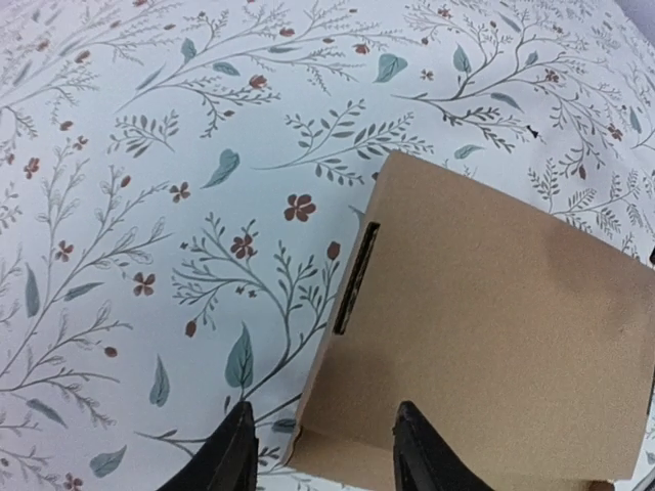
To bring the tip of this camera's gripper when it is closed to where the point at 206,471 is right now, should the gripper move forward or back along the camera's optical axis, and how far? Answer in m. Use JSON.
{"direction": "back", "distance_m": 0.034}

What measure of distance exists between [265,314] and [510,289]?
0.117 meters

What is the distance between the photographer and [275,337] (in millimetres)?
164

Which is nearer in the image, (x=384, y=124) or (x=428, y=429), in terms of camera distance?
(x=428, y=429)

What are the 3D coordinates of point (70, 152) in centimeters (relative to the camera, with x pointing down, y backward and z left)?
(-5.9, -18.8, 17.2)

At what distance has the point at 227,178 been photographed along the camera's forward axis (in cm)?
18.7

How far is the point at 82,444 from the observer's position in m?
0.139

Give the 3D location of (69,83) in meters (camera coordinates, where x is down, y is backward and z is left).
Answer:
(-0.124, -0.206, 0.202)

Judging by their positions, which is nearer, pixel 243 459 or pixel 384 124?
pixel 243 459

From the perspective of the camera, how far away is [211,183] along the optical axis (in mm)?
186

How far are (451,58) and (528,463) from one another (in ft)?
0.854

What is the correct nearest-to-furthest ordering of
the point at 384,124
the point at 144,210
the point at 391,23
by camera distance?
the point at 144,210
the point at 384,124
the point at 391,23

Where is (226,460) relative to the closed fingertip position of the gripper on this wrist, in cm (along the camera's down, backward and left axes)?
(-0.4, 2.9, 2.2)

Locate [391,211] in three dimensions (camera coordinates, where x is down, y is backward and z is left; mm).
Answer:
(-13, -152, -30)

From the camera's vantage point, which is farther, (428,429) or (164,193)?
(164,193)

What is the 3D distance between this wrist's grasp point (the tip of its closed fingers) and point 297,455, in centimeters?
7.7

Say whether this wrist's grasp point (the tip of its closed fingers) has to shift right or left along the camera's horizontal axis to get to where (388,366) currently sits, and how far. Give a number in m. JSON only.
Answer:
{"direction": "right", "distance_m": 0.025}

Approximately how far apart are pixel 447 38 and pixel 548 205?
149mm

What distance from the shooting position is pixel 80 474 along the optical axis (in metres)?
0.133

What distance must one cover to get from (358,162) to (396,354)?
0.357 ft

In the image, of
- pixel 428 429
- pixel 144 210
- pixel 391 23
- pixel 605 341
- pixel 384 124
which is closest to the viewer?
pixel 428 429

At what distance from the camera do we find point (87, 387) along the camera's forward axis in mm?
149

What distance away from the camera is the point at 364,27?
22.8 cm

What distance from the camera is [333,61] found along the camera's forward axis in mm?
216

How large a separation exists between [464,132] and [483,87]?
0.050m

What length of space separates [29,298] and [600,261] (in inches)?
13.04

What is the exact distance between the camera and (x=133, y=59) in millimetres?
212
